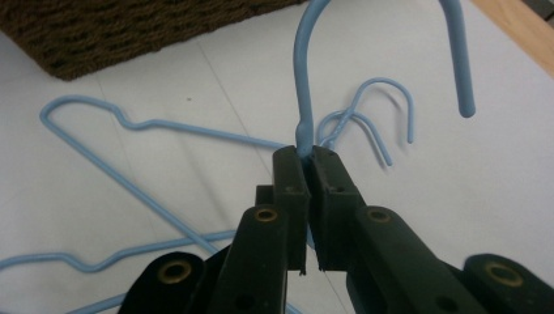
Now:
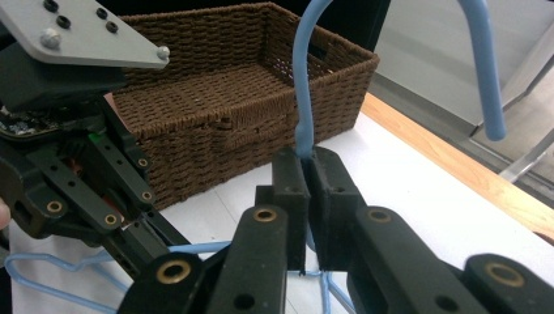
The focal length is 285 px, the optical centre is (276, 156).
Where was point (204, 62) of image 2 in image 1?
out of view
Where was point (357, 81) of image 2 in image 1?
out of view
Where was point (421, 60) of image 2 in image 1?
out of view
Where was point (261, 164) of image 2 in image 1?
[263, 11]
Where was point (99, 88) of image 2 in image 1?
moved
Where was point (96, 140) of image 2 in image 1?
out of view
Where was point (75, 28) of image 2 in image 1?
out of view
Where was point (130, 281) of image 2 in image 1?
[87, 141]
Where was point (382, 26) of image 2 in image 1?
out of view
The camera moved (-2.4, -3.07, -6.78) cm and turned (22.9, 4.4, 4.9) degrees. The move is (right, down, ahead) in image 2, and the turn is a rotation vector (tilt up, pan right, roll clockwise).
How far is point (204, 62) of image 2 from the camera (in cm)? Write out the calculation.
Match in image 1: out of view, so can't triangulate
Depth by eye ≈ 51.6 cm
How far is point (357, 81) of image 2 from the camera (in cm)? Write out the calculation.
Match in image 1: out of view, so can't triangulate
Depth by eye ≈ 38.1 cm
